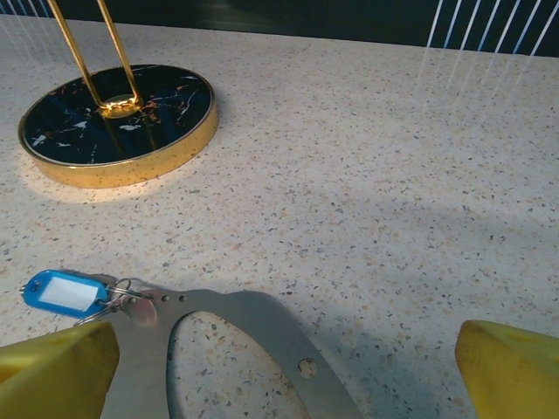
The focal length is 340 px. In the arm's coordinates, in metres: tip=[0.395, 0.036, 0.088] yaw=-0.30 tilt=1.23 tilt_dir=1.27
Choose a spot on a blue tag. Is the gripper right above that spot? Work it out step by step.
Blue tag: pixel (65, 292)
Spot straight below the gripper: (285, 413)
Error right in the picture ≈ -0.120 m
Error up in the picture ≈ 0.057 m
Picture right, in the arm's axes = (cos(yaw), sin(yaw)) = (cos(-0.30), sin(-0.30)) = (0.955, -0.296)
Picture up, in the arm's axes = (-sin(yaw), cos(yaw)) = (0.296, 0.955)
Move = error right * picture right + error up * picture up = -0.120 * (0.955, -0.296) + 0.057 * (0.296, 0.955) = (-0.098, 0.090) m
Target = tip + move = (0.395, 0.036) + (-0.098, 0.090) = (0.297, 0.126) m
Length of the move = sqrt((-0.098)^2 + 0.090^2) = 0.133 m
Lined up (within 0.02 m)? 0.133 >= 0.02, so no
